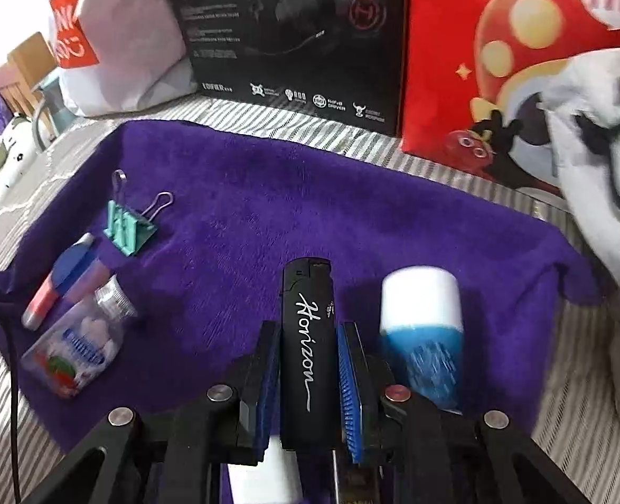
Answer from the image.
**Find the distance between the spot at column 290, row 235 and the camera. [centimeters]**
18.8cm.

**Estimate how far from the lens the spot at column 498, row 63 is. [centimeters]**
12.7cm.

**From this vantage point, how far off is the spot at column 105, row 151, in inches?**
8.9in.

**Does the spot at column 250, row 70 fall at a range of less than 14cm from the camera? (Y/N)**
N.

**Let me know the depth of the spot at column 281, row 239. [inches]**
7.4in.

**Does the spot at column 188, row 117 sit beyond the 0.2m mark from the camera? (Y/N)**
Y.

